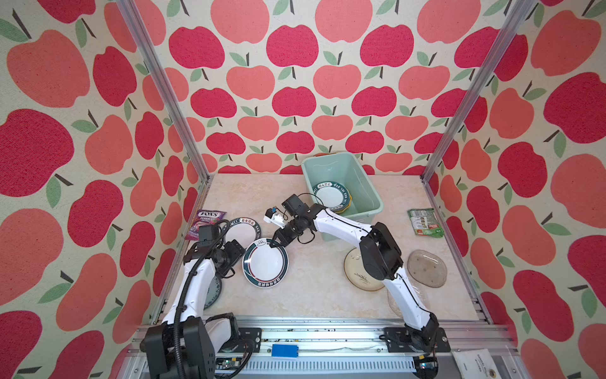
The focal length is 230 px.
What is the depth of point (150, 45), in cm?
78.8
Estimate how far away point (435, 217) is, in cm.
106.4
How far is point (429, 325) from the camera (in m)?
0.650
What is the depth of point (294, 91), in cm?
94.7
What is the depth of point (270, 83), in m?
0.916
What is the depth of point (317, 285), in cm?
87.5
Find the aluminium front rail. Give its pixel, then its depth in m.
(509, 346), 0.743 m
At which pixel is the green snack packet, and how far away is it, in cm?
(424, 222), 103.5 cm
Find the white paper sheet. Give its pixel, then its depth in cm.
(471, 363), 70.2 cm
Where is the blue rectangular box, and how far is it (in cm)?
(283, 350), 71.6 cm
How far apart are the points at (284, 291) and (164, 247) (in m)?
0.508
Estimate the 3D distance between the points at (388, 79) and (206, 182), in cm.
99.9
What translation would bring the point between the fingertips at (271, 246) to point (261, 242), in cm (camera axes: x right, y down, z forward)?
-3.8, -1.5, 0.0
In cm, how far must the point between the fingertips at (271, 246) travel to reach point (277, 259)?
5.7
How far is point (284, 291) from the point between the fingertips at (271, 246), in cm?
17.2
